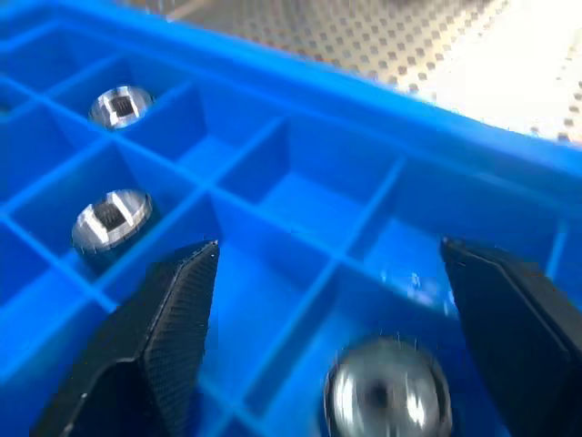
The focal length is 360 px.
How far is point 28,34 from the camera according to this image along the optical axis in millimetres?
197

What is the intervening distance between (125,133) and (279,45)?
0.598 feet

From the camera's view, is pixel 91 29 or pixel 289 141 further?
pixel 91 29

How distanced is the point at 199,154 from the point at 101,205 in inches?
2.24

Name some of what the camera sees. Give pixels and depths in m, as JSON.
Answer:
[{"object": "roller", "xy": [386, 396], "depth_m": 0.094}]

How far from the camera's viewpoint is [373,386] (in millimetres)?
96

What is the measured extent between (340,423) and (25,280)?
0.132 meters

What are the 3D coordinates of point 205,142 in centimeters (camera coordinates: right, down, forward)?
(-4.5, -4.3, 18.8)

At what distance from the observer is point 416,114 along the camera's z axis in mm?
118

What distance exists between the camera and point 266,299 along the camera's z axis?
136 mm

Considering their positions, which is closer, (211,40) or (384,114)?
(384,114)

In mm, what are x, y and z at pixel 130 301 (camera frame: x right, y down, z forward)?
(-31, 15, 69)

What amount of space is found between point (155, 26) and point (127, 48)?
0.082ft

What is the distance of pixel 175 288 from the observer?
0.232 feet

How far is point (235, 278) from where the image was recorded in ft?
0.465

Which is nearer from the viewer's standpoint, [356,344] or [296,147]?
[356,344]

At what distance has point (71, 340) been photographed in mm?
106

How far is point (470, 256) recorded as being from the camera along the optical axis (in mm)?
85
